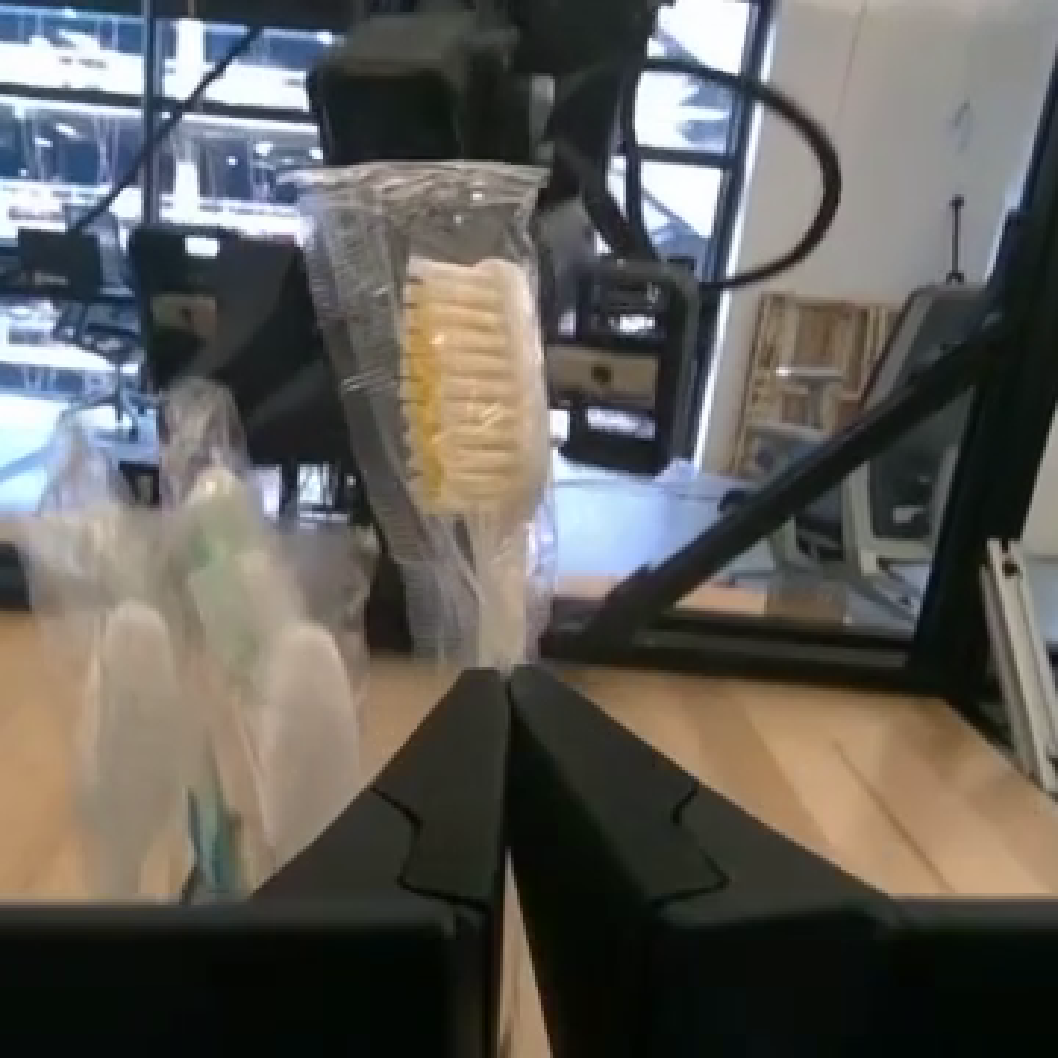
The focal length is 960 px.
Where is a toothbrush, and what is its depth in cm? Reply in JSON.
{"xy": [471, 392], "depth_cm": 12.0}
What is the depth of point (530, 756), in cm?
8.6
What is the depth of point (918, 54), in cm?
372.2
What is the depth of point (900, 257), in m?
3.902
